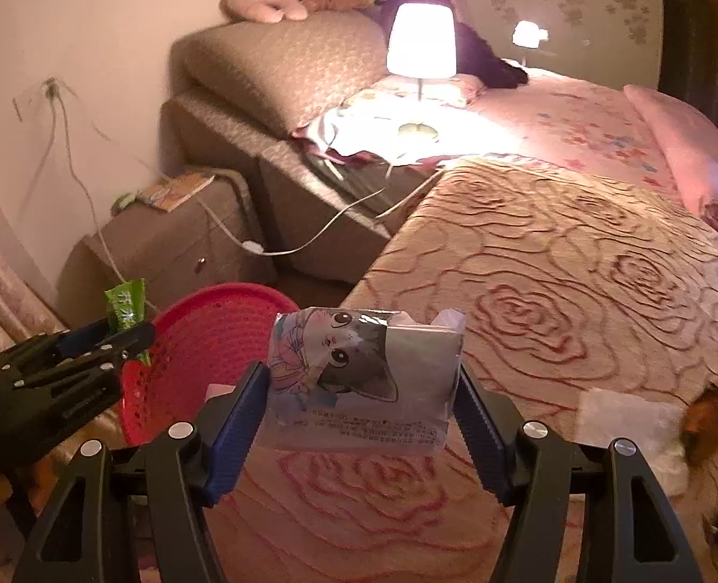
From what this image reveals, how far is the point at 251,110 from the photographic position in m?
0.84

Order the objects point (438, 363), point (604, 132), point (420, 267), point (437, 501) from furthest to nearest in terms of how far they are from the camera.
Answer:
point (604, 132) > point (420, 267) > point (437, 501) > point (438, 363)

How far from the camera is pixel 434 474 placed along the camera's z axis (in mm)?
142

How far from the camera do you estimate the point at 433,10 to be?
53.6 centimetres

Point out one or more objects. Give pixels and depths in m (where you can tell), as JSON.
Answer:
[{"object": "basket", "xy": [211, 339], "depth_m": 0.354}, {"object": "clear plastic wrapper", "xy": [626, 420]}, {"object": "rose-patterned bedspread", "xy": [577, 280], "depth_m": 0.213}]

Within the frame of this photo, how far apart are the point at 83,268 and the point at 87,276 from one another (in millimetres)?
31

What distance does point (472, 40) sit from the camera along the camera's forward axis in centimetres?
112.2

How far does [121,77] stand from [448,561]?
4.088 ft

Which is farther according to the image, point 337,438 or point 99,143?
point 99,143

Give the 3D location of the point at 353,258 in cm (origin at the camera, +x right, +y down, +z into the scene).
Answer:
(-1.5, -9.0, 91.2)

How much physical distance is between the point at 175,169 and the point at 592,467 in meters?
1.26

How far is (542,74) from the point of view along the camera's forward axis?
4.937ft

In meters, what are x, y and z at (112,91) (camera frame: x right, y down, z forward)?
(-0.765, -0.613, 0.668)

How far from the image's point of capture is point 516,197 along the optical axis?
0.29 metres

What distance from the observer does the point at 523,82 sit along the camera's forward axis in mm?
1255

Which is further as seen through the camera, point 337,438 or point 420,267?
point 420,267

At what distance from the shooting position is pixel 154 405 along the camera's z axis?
29.5cm

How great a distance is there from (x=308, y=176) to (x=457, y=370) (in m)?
0.82
